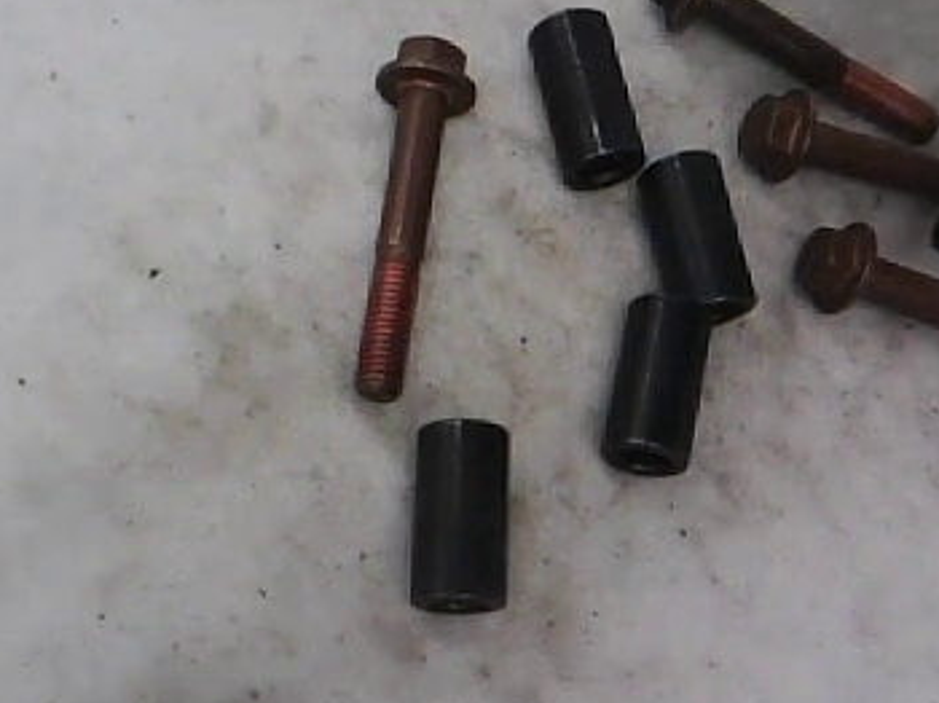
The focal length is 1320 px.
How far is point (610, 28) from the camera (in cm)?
28.2
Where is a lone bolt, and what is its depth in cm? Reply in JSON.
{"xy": [403, 210], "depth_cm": 25.8}
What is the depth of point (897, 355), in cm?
29.5
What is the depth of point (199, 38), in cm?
26.7
